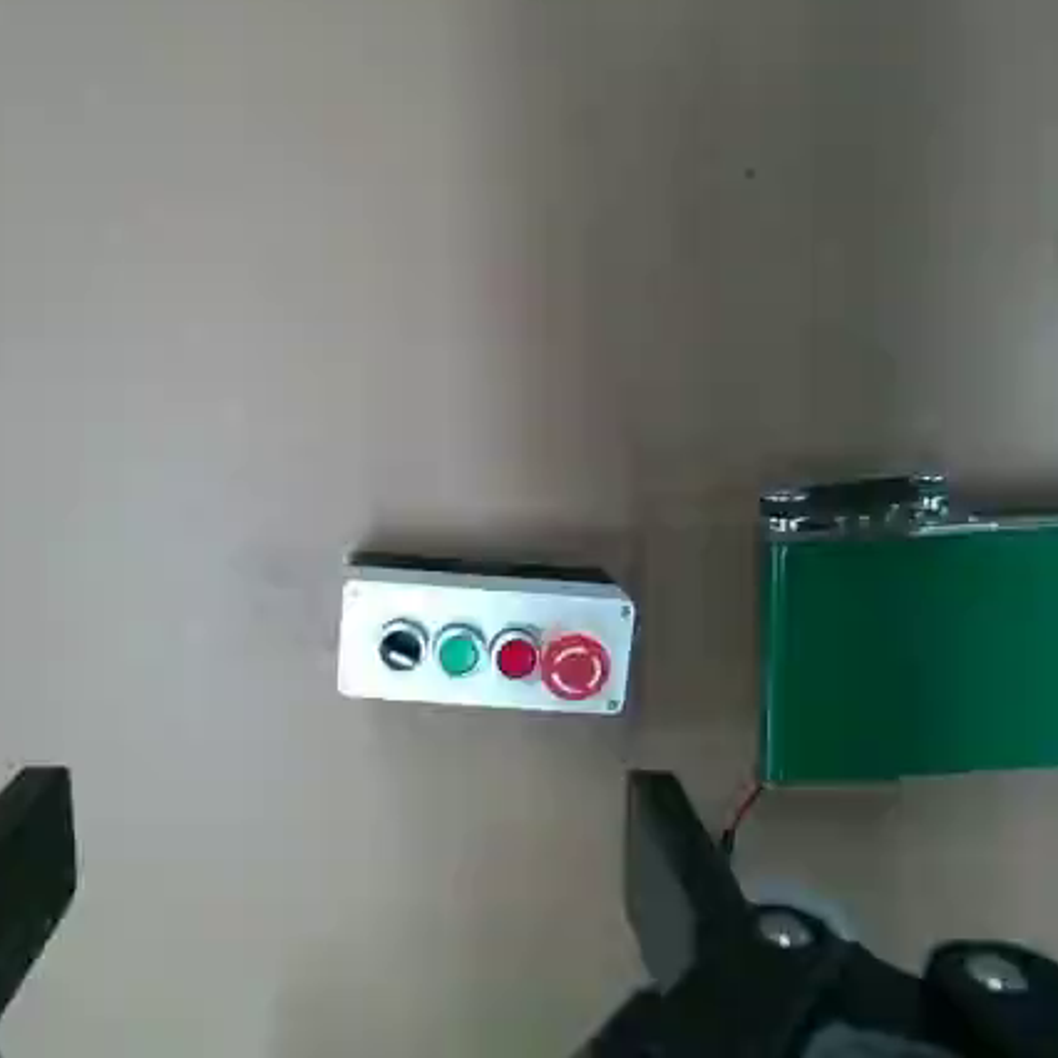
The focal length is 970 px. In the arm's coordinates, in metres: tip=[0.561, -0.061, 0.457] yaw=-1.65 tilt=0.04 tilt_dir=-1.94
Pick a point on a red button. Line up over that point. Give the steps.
Red button: pixel (577, 666)
Where the gripper would land: (378, 456)
Gap right in the picture ≈ 0.112 m
Gap up in the picture ≈ -0.110 m
Picture right, in the arm's axes = (cos(yaw), sin(yaw)) = (cos(-1.65), sin(-1.65)) = (-0.079, -0.997)
Picture up, in the arm's axes = (-sin(yaw), cos(yaw)) = (0.997, -0.079)
Move = gap right · picture right + gap up · picture up = 0.112 · (-0.079, -0.997) + (-0.110) · (0.997, -0.079) = (-0.119, -0.103) m
New position = tip + move = (0.561, -0.061) + (-0.119, -0.103) = (0.442, -0.164) m
Length of the move = √((-0.119)² + (-0.103)²) = 0.157 m
Lined up before the move (within 0.02 m)? 0.157 ≥ 0.02, so no
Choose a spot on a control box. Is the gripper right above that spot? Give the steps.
Control box: pixel (515, 637)
Where the gripper would land: (378, 456)
Gap right in the picture ≈ 0.078 m
Gap up in the picture ≈ -0.097 m
Picture right, in the arm's axes = (cos(yaw), sin(yaw)) = (cos(-1.65), sin(-1.65)) = (-0.079, -0.997)
Picture up, in the arm's axes = (-sin(yaw), cos(yaw)) = (0.997, -0.079)
Move = gap right · picture right + gap up · picture up = 0.078 · (-0.079, -0.997) + (-0.097) · (0.997, -0.079) = (-0.103, -0.070) m
New position = tip + move = (0.561, -0.061) + (-0.103, -0.070) = (0.458, -0.131) m
Length of the move = √((-0.103)² + (-0.070)²) = 0.125 m
Lined up (within 0.02 m)? 0.125 ≥ 0.02, so no
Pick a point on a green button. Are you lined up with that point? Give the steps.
Green button: pixel (460, 649)
Where the gripper would land: (378, 456)
Gap right in the picture ≈ 0.046 m
Gap up in the picture ≈ -0.104 m
Picture right, in the arm's axes = (cos(yaw), sin(yaw)) = (cos(-1.65), sin(-1.65)) = (-0.079, -0.997)
Picture up, in the arm's axes = (-sin(yaw), cos(yaw)) = (0.997, -0.079)
Move = gap right · picture right + gap up · picture up = 0.046 · (-0.079, -0.997) + (-0.104) · (0.997, -0.079) = (-0.107, -0.038) m
New position = tip + move = (0.561, -0.061) + (-0.107, -0.038) = (0.454, -0.099) m
Length of the move = √((-0.107)² + (-0.038)²) = 0.114 m
Lined up (within 0.02 m)? 0.114 ≥ 0.02, so no
